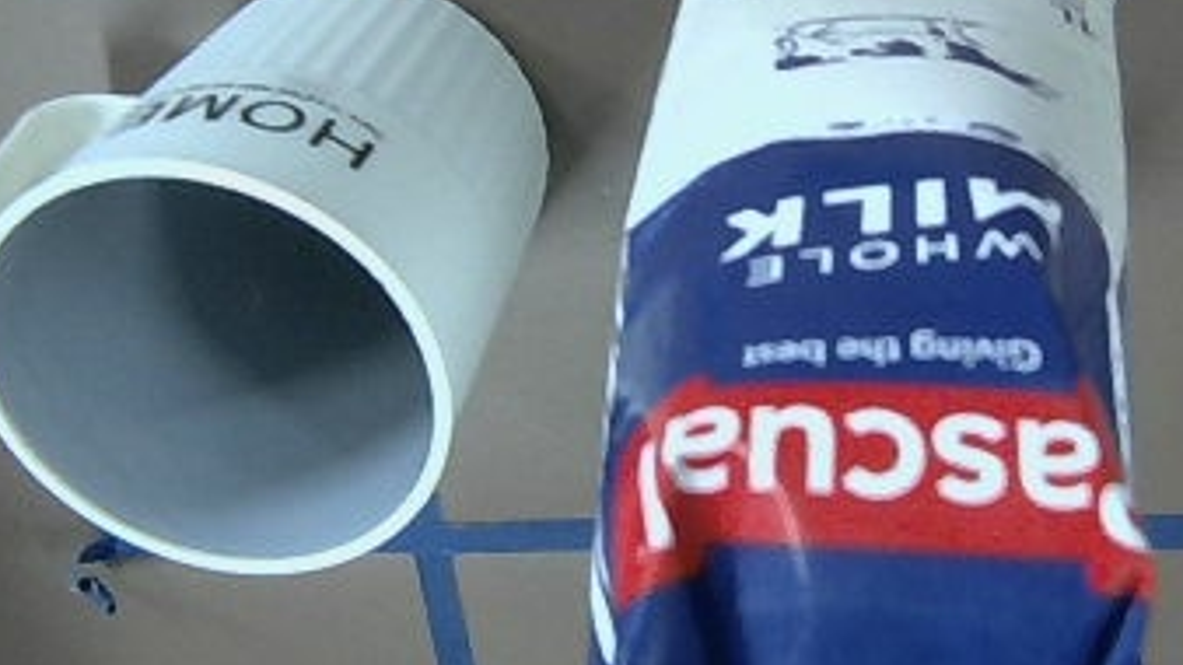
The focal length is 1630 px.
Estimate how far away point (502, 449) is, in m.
0.39
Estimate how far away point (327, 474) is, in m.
0.31
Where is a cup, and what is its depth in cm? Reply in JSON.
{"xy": [218, 295], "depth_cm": 34.1}
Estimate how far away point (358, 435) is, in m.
0.32
